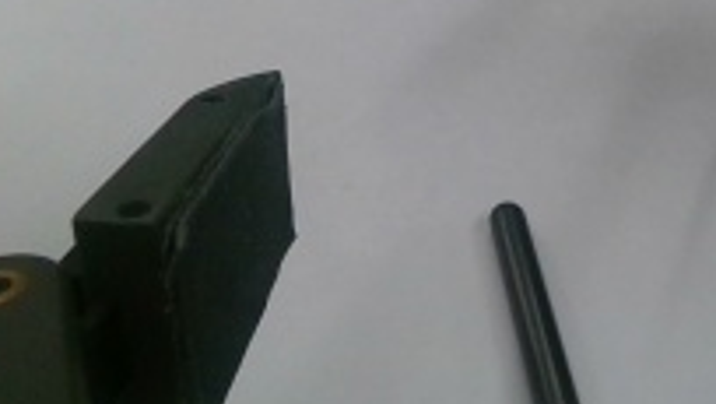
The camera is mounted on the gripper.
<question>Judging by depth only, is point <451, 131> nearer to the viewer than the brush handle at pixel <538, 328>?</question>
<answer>Nope</answer>
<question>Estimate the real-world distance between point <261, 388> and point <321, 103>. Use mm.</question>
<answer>112 mm</answer>
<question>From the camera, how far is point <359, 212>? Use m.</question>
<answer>0.250 m</answer>
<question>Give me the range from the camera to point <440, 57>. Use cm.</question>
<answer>30.2 cm</answer>
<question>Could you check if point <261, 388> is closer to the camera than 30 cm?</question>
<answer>Yep</answer>
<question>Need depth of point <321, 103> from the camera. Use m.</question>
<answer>0.283 m</answer>
